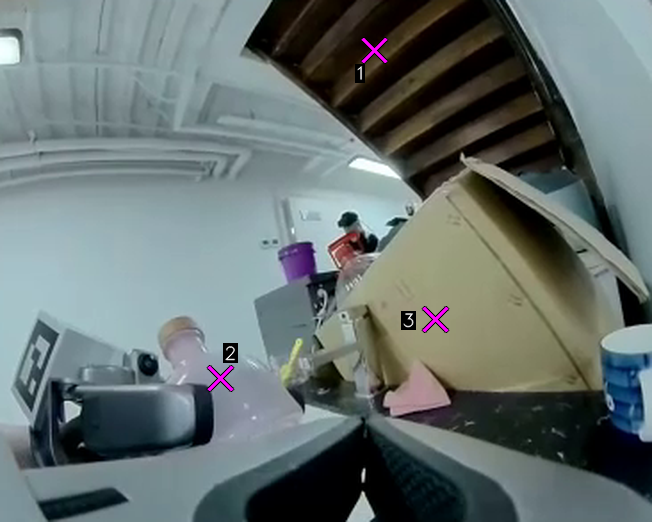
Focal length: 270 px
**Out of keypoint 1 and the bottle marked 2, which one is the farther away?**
keypoint 1

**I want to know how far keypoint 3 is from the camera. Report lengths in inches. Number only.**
15

